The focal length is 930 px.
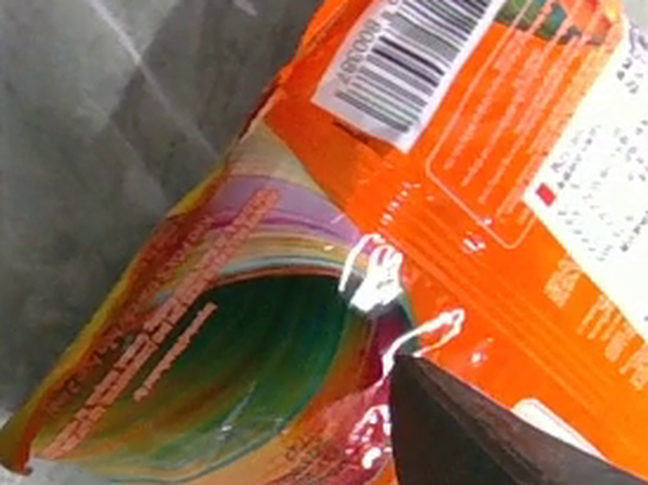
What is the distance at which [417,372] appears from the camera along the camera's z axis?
141 millimetres

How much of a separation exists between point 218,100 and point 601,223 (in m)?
0.072

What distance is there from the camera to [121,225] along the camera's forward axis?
15.8 cm

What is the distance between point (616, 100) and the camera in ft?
0.555

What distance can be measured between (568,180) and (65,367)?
0.091m

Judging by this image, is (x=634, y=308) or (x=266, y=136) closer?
(x=266, y=136)

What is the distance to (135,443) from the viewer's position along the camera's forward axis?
0.490 feet

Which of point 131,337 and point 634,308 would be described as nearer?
point 131,337

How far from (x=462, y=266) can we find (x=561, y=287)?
2.4 cm

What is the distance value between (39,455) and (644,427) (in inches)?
4.86

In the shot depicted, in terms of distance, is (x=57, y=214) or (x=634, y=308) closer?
(x=57, y=214)

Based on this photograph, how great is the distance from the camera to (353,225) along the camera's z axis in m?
0.149

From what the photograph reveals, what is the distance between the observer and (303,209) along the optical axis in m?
0.146

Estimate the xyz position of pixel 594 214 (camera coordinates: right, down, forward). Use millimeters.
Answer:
(47, -5, 172)

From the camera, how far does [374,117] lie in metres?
0.149

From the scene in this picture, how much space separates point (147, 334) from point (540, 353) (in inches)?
2.87

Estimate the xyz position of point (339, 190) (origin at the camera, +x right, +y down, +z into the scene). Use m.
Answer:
(0.002, -0.008, 0.147)

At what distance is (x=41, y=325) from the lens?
155 millimetres

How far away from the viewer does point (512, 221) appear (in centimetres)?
16.1

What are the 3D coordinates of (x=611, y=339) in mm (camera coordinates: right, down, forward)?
(54, 19, 184)
